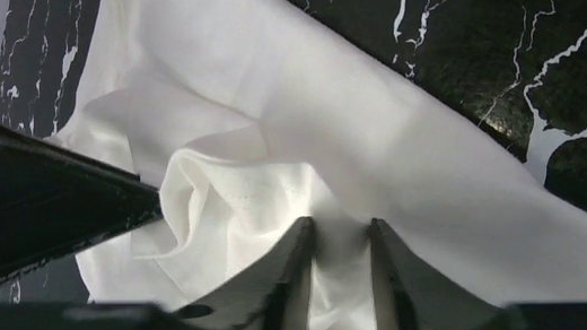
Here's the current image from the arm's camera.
> How far does the TCP still need to travel forward to reach the level of the white cloth at pixel (217,93) (mm)? A rough figure will do. Leave out the unit.
79
> how far is the white cloth at pixel (217,93) off the gripper centerline, left or right (mm)? A rough figure will do.
58 left
